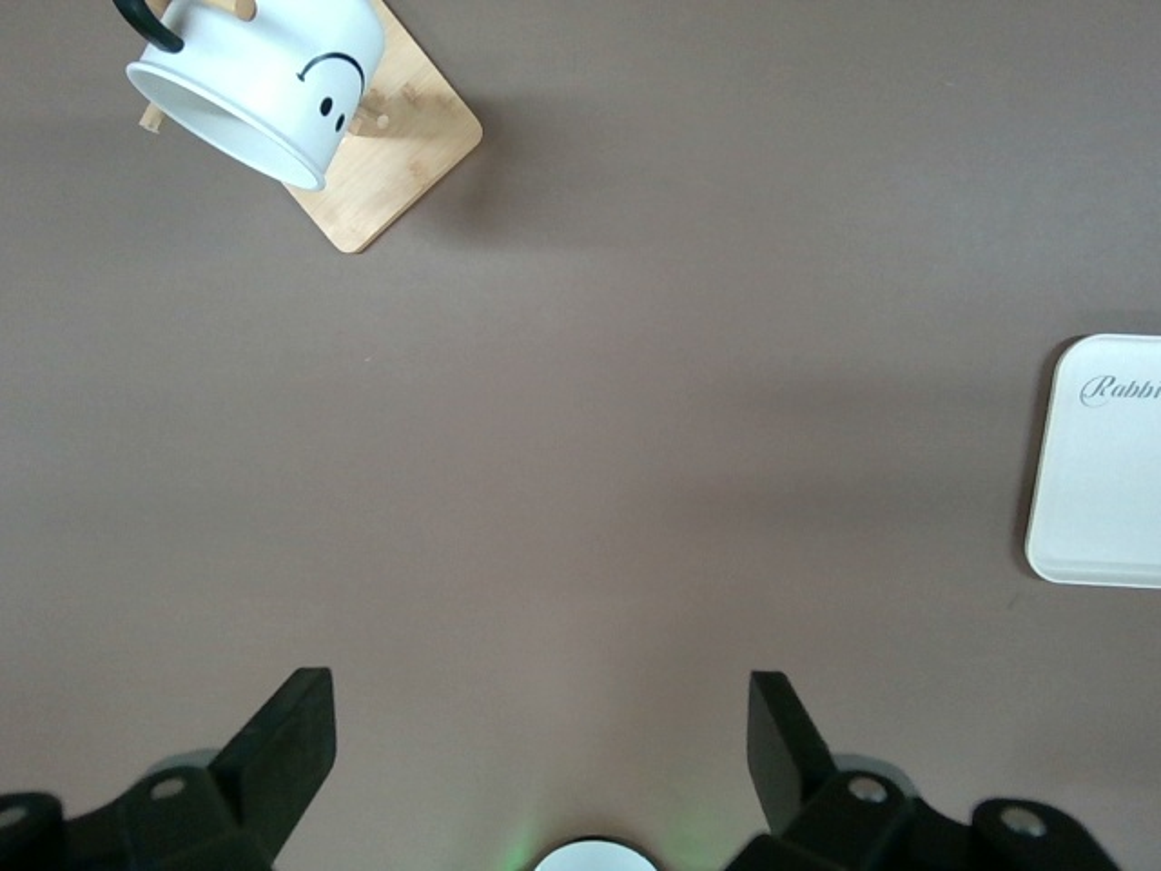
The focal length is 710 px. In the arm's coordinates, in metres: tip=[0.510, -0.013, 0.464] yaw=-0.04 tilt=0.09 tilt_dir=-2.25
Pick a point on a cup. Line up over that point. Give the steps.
Cup: at (267, 86)
Going straight down, the gripper lands at: (604, 427)
Error right in the image ≈ -0.140 m
Error up in the image ≈ 0.198 m
Image right, in the arm's axes = (cos(yaw), sin(yaw)) = (cos(-0.04), sin(-0.04)) = (0.999, -0.040)
Image up, in the arm's axes = (-sin(yaw), cos(yaw)) = (0.040, 0.999)
Move = error right × image right + error up × image up = -0.140 × (0.999, -0.040) + 0.198 × (0.040, 0.999) = (-0.132, 0.203) m
New position = tip + move = (0.510, -0.013) + (-0.132, 0.203) = (0.378, 0.190) m
Length of the move = √((-0.132)² + 0.203²) = 0.242 m
Already lined up (within 0.02 m)? 0.242 ≥ 0.02, so no
